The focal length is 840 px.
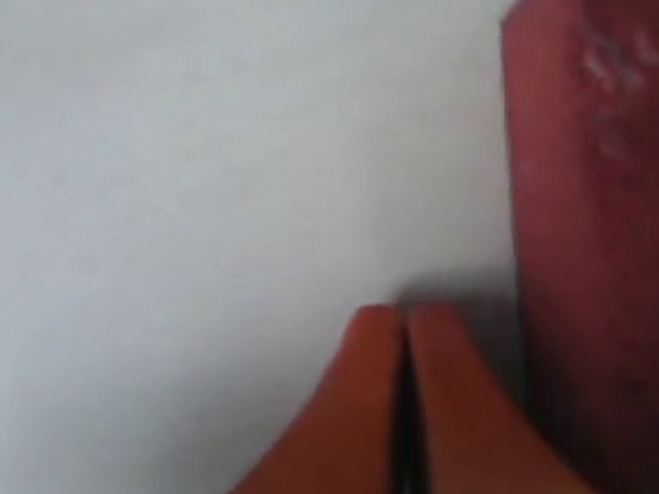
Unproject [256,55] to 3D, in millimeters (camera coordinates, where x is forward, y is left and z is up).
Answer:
(130, 11, 30)

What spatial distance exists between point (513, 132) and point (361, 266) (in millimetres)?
31

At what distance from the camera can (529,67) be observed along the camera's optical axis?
10.8cm

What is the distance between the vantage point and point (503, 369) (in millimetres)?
129

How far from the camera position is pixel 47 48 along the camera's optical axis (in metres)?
0.132

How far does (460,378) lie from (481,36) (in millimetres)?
59

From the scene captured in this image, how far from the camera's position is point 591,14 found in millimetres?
83

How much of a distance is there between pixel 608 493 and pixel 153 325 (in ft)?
0.230

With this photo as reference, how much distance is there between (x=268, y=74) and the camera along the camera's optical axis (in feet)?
0.427

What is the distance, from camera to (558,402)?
0.107 m

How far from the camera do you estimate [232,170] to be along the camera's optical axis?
13.0 centimetres

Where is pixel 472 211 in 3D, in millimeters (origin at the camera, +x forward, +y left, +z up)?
(129, -22, 5)

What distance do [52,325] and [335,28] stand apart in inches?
2.42

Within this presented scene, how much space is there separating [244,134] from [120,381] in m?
0.041

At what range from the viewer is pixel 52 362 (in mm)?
132

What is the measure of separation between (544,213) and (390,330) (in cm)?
2.4

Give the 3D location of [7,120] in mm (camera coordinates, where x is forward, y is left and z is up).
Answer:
(132, 49, 19)

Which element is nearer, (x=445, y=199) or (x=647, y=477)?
(x=647, y=477)

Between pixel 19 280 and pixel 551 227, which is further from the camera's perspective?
pixel 19 280

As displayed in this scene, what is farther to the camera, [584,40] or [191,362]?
[191,362]

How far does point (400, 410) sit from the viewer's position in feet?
0.320
